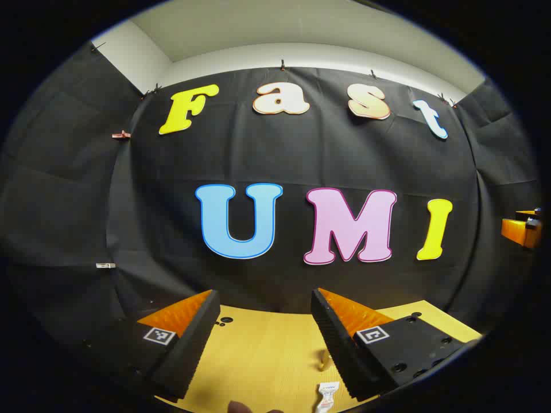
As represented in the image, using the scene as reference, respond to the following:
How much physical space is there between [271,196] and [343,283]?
1.540 feet

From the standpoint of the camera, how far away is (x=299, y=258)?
64.7 cm

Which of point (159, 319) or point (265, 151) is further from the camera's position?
point (265, 151)

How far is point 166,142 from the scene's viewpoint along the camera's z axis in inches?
27.93

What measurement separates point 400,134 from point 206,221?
0.894m

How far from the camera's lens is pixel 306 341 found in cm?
47.3

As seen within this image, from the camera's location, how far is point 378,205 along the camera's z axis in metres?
0.583

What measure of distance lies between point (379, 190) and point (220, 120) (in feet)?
2.322

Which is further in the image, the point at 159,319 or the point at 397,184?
the point at 397,184

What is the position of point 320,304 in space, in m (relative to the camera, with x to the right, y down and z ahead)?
(0.034, 0.081, 0.115)

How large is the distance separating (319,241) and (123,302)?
1.039 meters

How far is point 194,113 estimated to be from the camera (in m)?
0.700

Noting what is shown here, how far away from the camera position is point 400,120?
56.8 centimetres

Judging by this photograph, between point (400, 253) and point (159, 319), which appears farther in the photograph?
point (400, 253)

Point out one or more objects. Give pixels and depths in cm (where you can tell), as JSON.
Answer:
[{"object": "desktop", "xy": [266, 355]}, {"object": "toothpaste", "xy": [327, 396]}, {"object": "booth wall", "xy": [300, 155], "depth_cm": 63.9}]

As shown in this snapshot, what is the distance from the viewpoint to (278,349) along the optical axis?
430mm

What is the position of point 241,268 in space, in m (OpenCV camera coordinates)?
(-0.133, 0.281, 0.690)

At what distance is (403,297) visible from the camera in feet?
1.952
